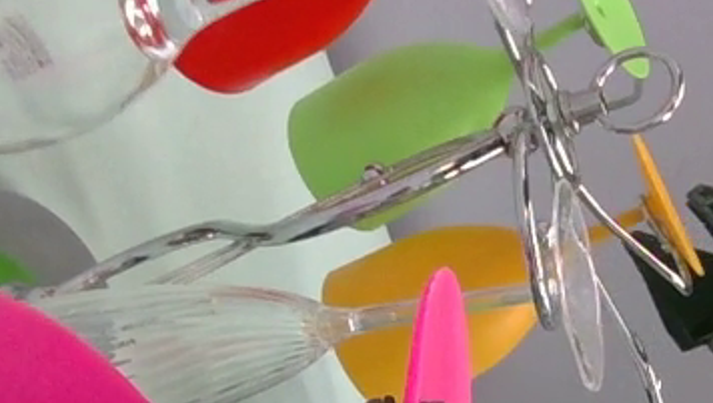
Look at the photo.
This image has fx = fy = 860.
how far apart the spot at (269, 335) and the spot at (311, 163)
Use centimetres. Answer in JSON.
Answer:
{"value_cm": 15.1}
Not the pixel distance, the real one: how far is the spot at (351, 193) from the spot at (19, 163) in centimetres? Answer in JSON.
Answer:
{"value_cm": 27.8}
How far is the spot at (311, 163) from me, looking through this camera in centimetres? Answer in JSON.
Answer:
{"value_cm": 45.0}
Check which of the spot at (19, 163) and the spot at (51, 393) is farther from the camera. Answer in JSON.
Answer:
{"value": "spot at (19, 163)"}
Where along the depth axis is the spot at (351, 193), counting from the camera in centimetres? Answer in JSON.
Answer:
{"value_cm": 32.8}
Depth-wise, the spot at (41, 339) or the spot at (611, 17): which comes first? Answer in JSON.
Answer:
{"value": "spot at (41, 339)"}
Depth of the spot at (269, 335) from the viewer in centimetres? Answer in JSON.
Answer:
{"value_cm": 31.5}
